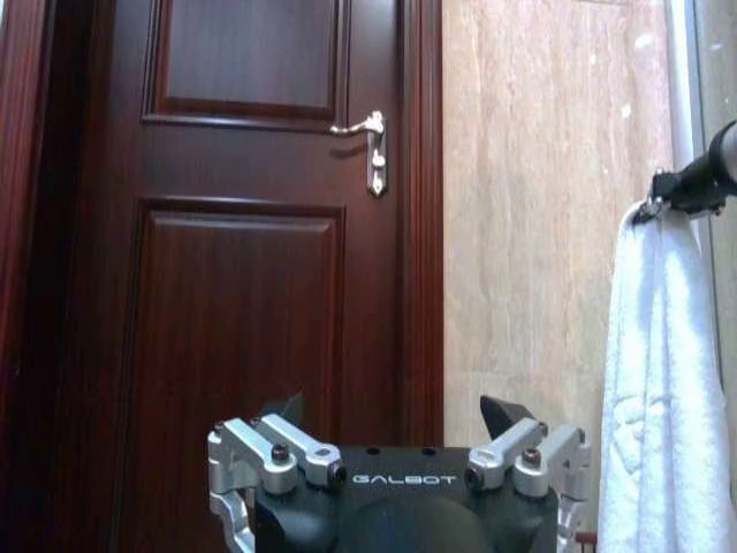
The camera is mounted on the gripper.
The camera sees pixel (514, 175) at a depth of 736 millimetres.
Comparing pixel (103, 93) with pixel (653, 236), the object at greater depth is pixel (103, 93).
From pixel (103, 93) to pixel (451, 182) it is 743 millimetres.
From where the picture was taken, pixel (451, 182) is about 725 millimetres away.
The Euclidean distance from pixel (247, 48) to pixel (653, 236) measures 815 millimetres.
